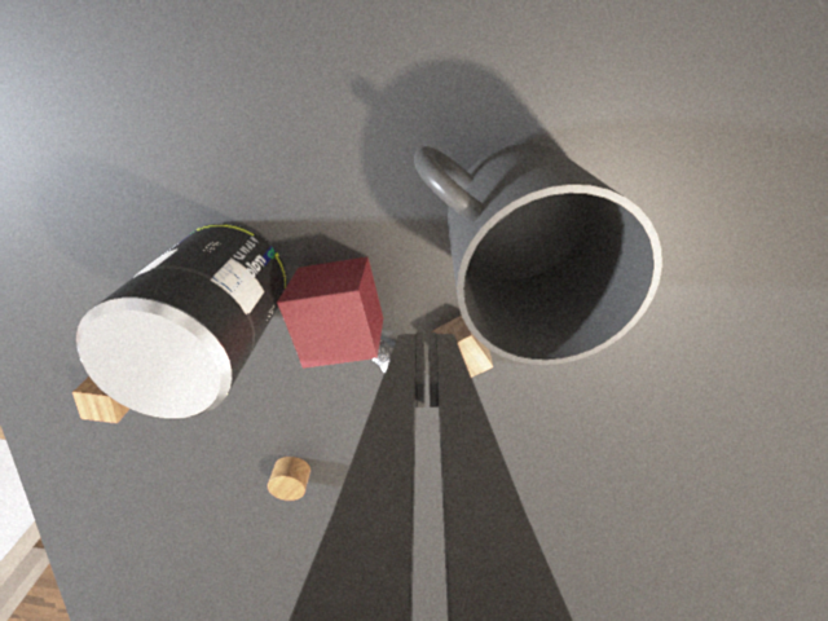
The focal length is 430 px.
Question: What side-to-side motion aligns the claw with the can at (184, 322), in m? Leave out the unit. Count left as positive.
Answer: 0.110

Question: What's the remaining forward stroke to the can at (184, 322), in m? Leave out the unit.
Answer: 0.084

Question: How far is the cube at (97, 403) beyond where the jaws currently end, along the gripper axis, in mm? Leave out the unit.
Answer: 165

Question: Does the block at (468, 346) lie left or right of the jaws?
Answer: right

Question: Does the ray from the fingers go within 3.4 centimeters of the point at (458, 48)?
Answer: no

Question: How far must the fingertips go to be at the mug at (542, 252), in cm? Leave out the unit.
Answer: 21.2

